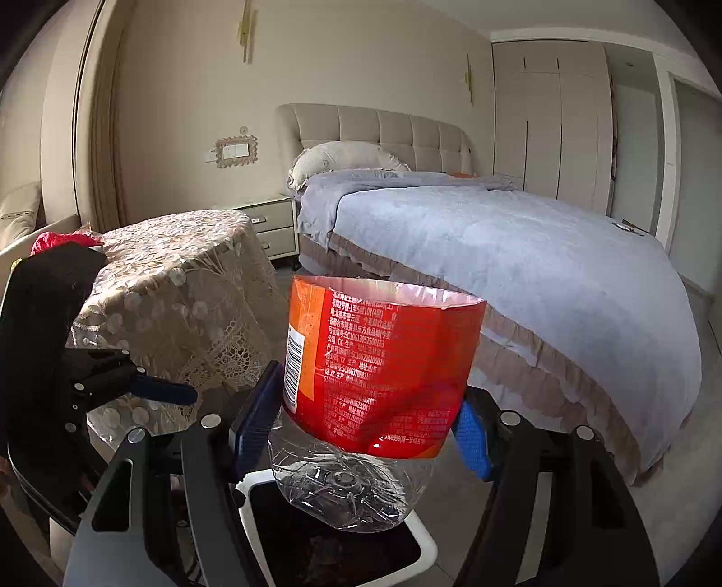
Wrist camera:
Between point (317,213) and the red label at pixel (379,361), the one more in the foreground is the red label at pixel (379,361).
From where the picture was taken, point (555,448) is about 55 millimeters away.
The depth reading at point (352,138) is 1735 millimeters.
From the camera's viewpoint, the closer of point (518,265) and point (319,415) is point (319,415).
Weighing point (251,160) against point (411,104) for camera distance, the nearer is point (251,160).
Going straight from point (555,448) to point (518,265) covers 578 millimeters.
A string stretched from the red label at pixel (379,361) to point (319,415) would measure 29 millimeters.
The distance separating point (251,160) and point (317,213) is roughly 761 millimeters.
